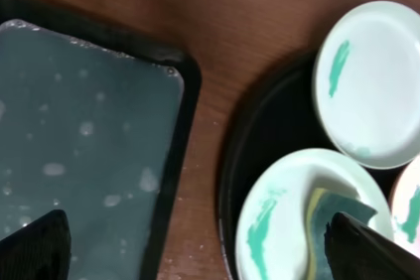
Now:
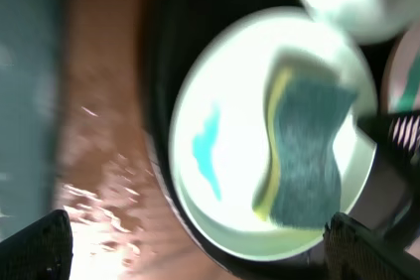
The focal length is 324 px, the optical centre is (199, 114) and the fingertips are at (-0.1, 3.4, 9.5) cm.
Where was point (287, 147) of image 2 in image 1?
[321, 246]
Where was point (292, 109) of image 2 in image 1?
[324, 215]
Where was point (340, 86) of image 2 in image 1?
[360, 202]
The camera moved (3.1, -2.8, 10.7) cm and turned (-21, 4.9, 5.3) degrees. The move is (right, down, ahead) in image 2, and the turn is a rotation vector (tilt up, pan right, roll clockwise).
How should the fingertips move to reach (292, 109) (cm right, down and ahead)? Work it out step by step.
In image 1: (324, 215)
Lens distortion: small, but the shift is too small to rely on once the turn is undone
Depth ~ 24.1 cm
Right of the camera = (x - centre x) * depth / focal length = (292 - 199) * 24.1 / 324 = 6.9 cm
Down from the camera = (y - centre y) * depth / focal length = (109 - 114) * 24.1 / 324 = -0.4 cm
From the fingertips = (right, down, depth) - fingertips = (6.9, -0.4, 24.1) - (-0.1, 3.4, 9.5) = (7.0, -3.8, 14.6) cm
Would the fingertips close on that exact spot? no
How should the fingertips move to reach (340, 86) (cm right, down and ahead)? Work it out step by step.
In image 1: (360, 202)
Lens distortion: small, but the shift is too small to rely on once the turn is undone
Depth ~ 25.5 cm
Right of the camera = (x - centre x) * depth / focal length = (340 - 199) * 25.5 / 324 = 11.1 cm
Down from the camera = (y - centre y) * depth / focal length = (86 - 114) * 25.5 / 324 = -2.2 cm
From the fingertips = (right, down, depth) - fingertips = (11.1, -2.2, 25.5) - (-0.1, 3.4, 9.5) = (11.2, -5.6, 16.0) cm
Would the fingertips close on that exact spot? no
